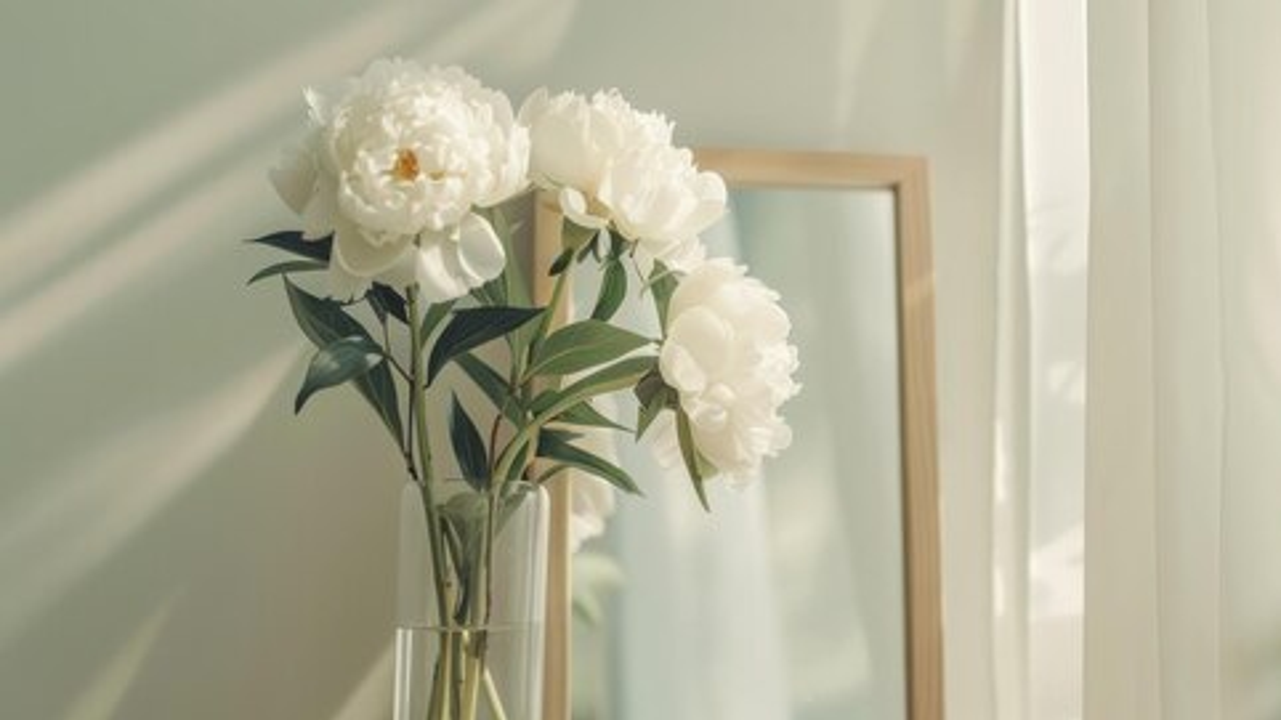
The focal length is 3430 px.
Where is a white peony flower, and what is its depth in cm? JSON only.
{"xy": [407, 179], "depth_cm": 193.9}
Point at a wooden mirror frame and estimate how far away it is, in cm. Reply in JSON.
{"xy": [912, 538], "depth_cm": 232.6}
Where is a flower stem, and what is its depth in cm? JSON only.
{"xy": [437, 585], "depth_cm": 203.1}
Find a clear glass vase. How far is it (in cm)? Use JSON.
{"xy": [469, 678], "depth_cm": 201.2}
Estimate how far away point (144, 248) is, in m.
2.28
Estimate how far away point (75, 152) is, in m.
2.27
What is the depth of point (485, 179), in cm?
195.7
